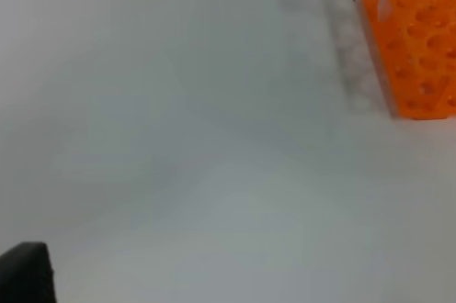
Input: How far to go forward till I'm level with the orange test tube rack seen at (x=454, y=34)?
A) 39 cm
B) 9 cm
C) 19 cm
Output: A
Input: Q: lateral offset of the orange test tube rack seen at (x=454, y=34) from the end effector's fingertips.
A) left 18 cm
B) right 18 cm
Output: B
